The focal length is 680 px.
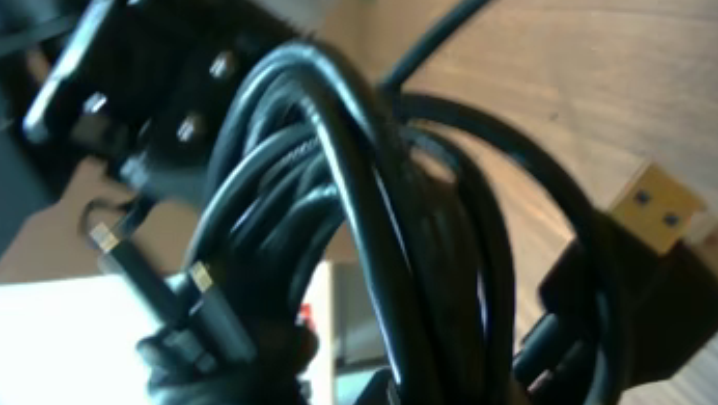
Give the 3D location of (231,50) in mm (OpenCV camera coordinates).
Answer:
(-38, -46, 208)

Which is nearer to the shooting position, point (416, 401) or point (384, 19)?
point (416, 401)

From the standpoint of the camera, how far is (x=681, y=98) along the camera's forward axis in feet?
0.863

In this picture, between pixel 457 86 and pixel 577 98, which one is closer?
pixel 577 98

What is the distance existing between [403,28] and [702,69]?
0.454 meters

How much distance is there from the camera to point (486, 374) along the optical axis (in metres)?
0.089

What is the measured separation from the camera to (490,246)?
0.103 metres

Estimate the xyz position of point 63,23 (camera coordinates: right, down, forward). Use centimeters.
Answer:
(-11.0, -6.8, 26.5)

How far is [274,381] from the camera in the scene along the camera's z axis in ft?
0.458

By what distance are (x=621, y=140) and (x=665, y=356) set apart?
0.195 meters

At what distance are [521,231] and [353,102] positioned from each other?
35.4 cm

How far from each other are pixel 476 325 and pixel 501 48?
376 mm

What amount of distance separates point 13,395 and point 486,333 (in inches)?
103.85

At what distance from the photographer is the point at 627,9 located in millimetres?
295

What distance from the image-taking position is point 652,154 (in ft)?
0.940

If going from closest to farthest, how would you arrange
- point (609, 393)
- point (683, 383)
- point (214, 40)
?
point (609, 393)
point (214, 40)
point (683, 383)

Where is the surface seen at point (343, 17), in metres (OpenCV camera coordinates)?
(-0.018, -0.238, 0.865)

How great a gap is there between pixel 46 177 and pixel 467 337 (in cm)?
23.2

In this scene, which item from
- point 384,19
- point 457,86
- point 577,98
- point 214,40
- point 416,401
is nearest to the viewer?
point 416,401

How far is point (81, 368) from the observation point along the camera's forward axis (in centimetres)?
241.7

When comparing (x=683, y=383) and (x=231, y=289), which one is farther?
(x=683, y=383)

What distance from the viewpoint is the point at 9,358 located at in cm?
236.7

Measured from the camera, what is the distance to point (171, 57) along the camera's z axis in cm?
21.1
